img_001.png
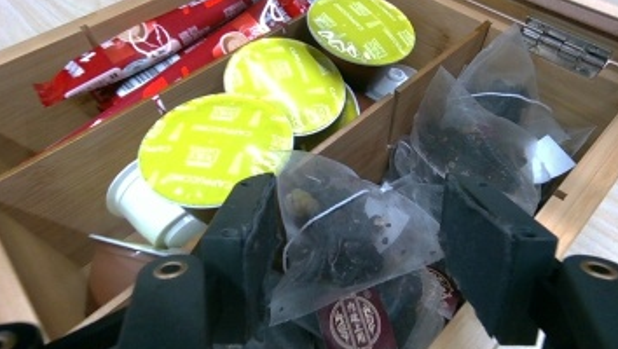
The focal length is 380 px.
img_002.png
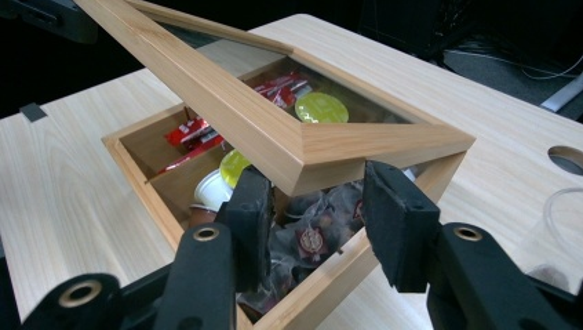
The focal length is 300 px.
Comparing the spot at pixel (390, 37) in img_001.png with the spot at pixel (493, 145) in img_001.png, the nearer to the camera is the spot at pixel (493, 145) in img_001.png.
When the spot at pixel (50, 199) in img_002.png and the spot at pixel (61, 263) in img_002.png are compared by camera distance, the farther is the spot at pixel (50, 199) in img_002.png.
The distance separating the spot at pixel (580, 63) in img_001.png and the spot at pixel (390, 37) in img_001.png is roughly 8.2 cm.
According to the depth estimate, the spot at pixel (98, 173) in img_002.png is 34.1 cm from the camera.
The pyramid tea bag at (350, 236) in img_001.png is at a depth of 11.3 cm.
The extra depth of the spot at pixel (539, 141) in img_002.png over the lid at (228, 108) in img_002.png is 27.0 cm.
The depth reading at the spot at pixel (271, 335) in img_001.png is 10.8 cm.
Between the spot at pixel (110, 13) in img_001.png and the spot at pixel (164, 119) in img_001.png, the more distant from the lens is the spot at pixel (110, 13) in img_001.png.
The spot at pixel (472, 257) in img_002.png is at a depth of 5.8 cm.
